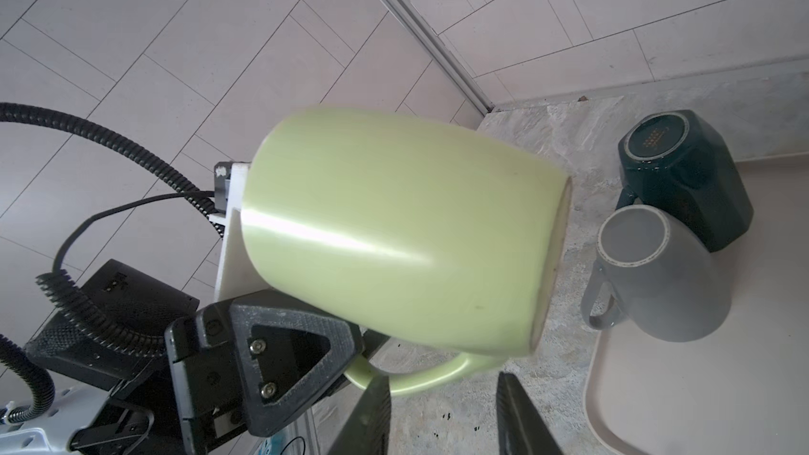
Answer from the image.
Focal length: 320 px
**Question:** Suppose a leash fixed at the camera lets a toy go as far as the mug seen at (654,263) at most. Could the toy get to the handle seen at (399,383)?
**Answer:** yes

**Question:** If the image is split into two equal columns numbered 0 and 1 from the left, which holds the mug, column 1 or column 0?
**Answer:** column 1

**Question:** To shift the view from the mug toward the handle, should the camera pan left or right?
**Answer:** left

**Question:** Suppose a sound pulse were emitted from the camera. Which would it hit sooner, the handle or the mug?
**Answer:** the handle

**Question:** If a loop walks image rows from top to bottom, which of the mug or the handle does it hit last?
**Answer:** the handle

